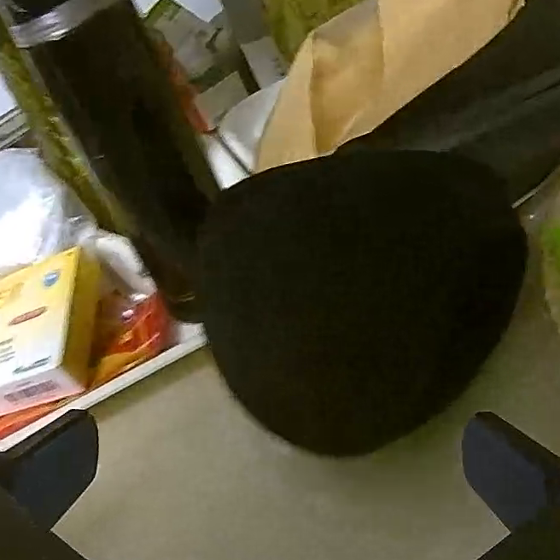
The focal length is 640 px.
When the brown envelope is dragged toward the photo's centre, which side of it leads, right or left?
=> left
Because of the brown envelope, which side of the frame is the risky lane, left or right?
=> right
